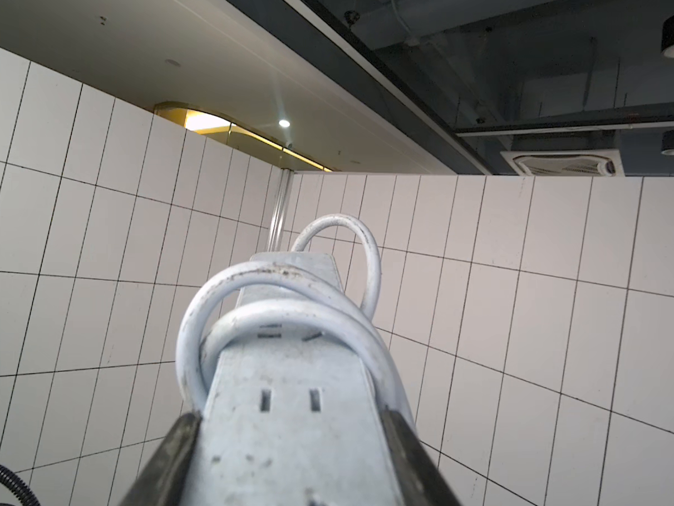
I want to know how far the pale blue-grey power strip near (290,466) is from the camera. Report lengths in cm. Leave out the unit.
=> 7.6
What depth would a depth sensor at the camera report for pixel (358,189)? Report lengths in cm. Leave out the unit.
=> 90.9
closer to camera: pixel (24,262) or pixel (318,18)?
=> pixel (24,262)
Would you say pixel (256,27) is behind pixel (148,288), depth-wise, from the camera's view? Answer yes or no.
=> Yes.
I want to know how far the pale blue-grey power strip near (290,466) is from pixel (358,189). Report lengths in cm. Leave out the unit.
=> 85.4
distance from camera to pixel (26,387)? Report lengths in cm. Leave out the unit.
=> 62.7
